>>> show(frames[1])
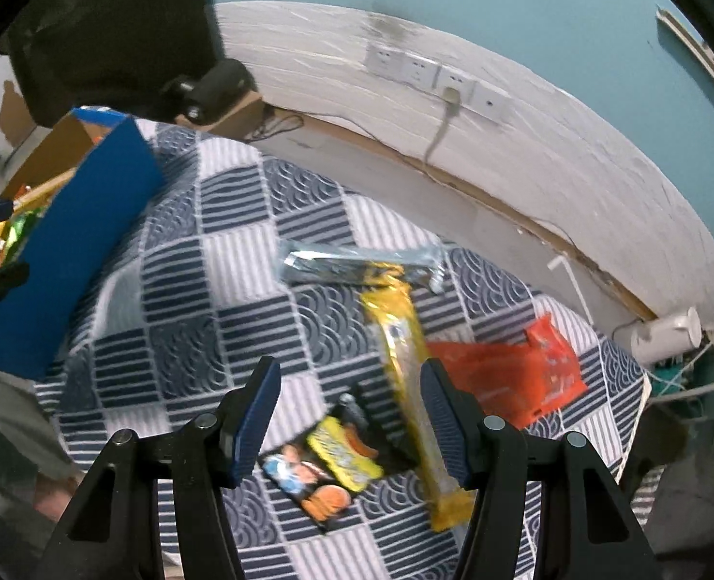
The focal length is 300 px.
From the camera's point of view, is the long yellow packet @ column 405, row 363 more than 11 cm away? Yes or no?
Yes

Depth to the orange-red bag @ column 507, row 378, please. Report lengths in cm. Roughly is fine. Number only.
22

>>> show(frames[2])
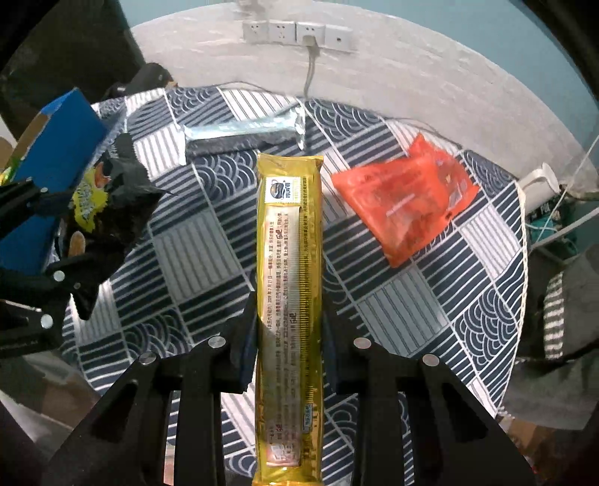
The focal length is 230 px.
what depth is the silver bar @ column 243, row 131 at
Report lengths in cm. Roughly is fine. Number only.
21

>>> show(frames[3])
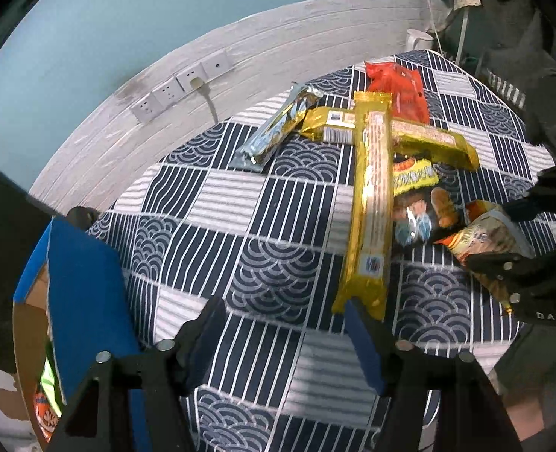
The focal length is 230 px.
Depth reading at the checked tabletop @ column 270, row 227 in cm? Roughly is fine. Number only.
22

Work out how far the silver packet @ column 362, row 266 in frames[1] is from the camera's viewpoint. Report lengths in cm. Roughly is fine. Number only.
25

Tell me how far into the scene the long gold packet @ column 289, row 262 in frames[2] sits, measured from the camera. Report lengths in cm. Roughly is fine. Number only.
10

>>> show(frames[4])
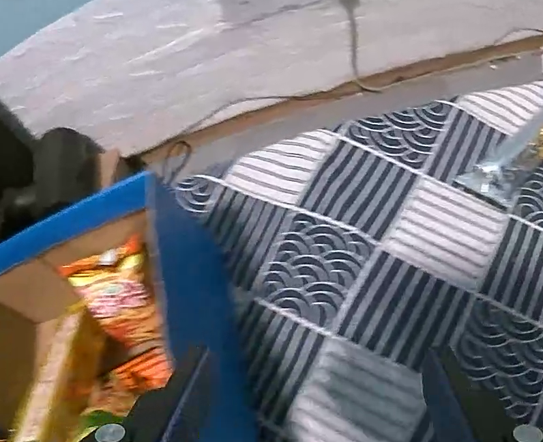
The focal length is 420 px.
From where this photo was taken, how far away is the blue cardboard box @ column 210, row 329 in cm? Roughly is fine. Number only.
24

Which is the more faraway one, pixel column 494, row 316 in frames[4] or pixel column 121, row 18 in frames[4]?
pixel column 121, row 18 in frames[4]

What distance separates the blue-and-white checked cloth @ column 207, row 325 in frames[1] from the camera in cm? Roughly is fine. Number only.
24

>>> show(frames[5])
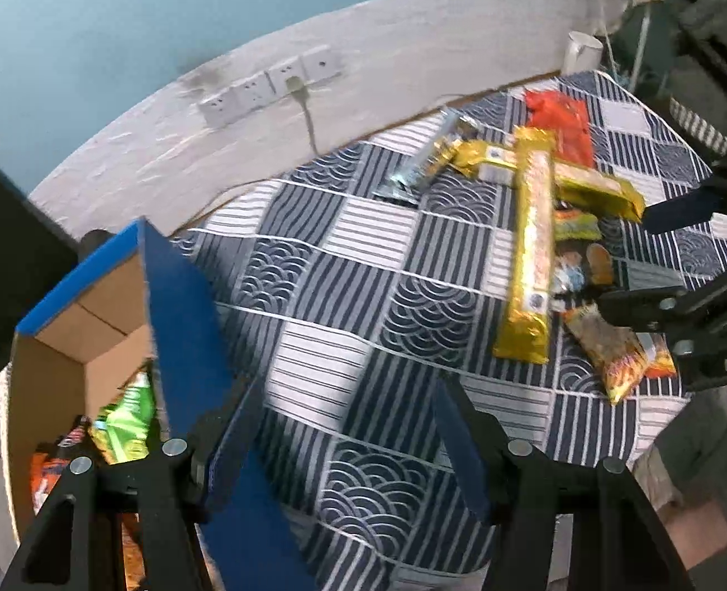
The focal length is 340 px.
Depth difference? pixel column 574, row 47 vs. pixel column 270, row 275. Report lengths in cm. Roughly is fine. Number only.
39

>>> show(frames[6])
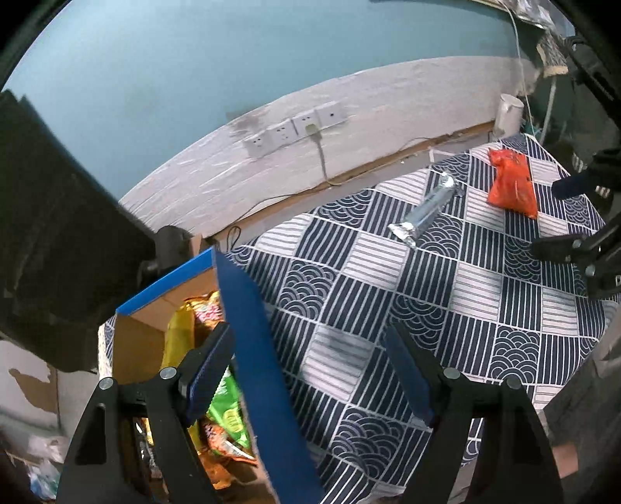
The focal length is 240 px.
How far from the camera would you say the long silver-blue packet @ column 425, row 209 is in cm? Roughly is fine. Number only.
29

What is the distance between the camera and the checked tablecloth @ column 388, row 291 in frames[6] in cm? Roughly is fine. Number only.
28

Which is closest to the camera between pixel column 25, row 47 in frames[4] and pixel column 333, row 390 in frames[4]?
pixel column 333, row 390 in frames[4]

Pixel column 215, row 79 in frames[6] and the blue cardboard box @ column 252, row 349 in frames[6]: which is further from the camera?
pixel column 215, row 79 in frames[6]

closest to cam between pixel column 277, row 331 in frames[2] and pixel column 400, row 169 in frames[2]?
pixel column 277, row 331 in frames[2]

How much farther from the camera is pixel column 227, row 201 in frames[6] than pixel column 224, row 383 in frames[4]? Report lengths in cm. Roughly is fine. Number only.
61

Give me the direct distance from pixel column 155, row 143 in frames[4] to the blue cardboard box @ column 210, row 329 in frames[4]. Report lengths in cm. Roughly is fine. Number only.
77

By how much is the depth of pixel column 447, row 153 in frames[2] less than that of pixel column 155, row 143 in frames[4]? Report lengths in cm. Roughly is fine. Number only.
73

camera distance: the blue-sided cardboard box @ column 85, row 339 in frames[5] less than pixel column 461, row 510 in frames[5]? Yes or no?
No

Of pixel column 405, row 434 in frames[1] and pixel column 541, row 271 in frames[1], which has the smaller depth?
pixel column 405, row 434 in frames[1]

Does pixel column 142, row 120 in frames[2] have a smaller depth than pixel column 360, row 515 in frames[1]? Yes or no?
No

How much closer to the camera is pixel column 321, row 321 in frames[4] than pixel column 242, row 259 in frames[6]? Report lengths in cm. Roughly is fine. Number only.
10

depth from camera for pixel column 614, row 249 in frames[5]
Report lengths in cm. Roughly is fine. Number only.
28

